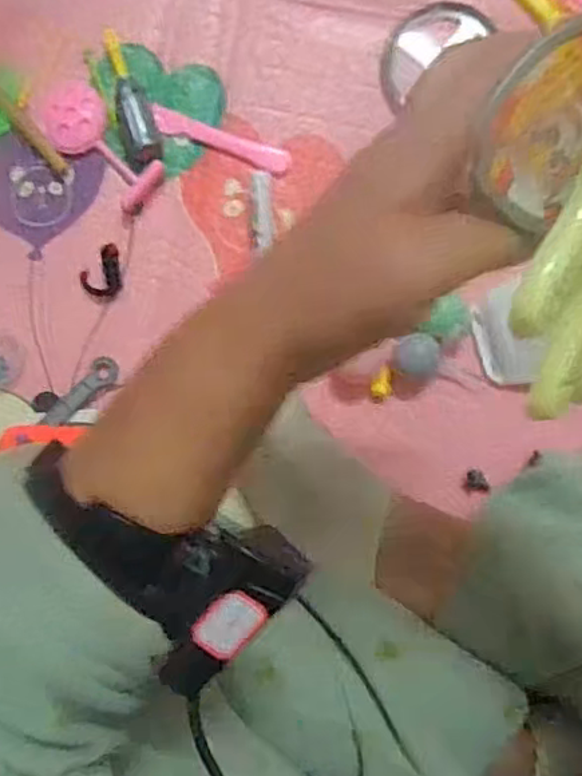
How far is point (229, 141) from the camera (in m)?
0.512
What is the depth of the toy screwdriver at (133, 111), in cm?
51.3
